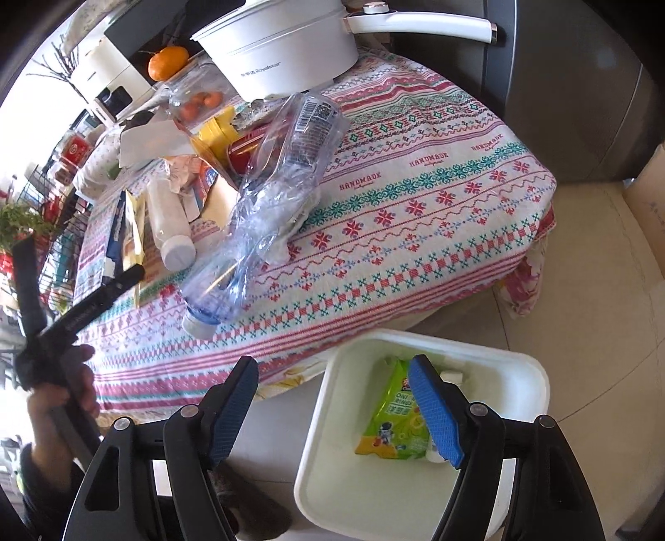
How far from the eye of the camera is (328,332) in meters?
0.191

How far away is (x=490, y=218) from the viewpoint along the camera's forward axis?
16.6 cm

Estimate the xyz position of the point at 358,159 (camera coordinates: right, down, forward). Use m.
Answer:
(0.024, -0.132, 0.229)

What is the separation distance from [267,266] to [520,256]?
0.215 m

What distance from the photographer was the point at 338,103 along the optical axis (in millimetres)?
269

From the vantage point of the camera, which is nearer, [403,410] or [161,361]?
[161,361]

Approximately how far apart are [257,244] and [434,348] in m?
0.176

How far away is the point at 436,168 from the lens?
0.200 metres

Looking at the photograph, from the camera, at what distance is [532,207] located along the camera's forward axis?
0.152 meters

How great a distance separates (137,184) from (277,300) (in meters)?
0.461

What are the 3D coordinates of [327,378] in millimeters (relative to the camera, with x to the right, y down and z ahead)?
(-6, 79, 226)

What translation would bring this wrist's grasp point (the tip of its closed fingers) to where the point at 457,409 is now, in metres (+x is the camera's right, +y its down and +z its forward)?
(0.041, 0.003, -0.055)

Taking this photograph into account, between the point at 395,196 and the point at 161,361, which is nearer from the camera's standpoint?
the point at 395,196

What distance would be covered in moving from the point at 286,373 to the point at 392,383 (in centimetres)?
19.7

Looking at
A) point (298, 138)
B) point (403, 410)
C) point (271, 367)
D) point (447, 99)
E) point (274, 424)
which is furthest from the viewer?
point (274, 424)

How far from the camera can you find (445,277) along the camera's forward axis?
0.570 ft

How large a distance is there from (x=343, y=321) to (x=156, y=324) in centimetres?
22.2

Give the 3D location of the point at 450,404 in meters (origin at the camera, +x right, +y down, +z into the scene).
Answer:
(0.041, 0.039, 0.077)

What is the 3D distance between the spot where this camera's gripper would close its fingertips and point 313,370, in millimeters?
157

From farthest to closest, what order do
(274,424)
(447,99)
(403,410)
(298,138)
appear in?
(274,424) > (403,410) > (447,99) > (298,138)

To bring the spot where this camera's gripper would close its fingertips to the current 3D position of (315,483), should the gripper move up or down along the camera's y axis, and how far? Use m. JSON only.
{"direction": "down", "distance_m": 0.169}

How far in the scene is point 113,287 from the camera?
15.9 cm

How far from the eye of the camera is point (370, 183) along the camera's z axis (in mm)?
217

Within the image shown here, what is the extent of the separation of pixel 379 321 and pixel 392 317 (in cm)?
1.1

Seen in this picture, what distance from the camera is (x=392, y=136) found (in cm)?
22.7

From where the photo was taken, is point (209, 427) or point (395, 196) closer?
point (209, 427)

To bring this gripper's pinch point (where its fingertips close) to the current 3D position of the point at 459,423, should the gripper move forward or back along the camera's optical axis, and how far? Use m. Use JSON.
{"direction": "back", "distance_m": 0.062}
